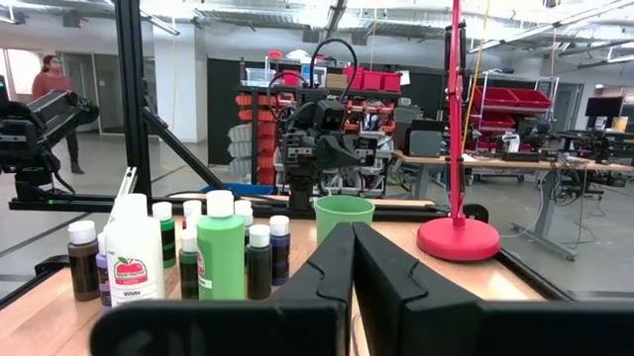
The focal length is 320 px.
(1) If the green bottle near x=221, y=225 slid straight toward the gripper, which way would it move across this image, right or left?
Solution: right
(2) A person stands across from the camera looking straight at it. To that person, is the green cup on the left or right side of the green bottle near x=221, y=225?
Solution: left
